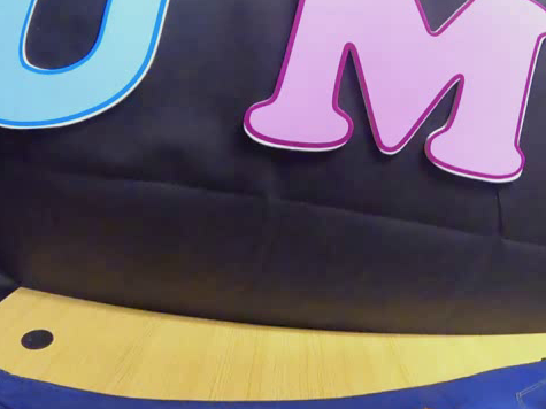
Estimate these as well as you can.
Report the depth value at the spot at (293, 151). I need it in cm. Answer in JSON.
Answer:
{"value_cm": 40.6}
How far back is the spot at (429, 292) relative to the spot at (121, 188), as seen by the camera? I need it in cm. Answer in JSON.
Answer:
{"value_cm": 6.7}
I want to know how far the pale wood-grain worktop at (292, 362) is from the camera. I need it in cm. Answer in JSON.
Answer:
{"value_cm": 47.7}
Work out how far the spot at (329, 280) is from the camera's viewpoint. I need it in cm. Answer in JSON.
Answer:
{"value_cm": 49.6}
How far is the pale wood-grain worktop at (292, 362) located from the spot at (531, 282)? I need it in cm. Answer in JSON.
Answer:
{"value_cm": 42.0}
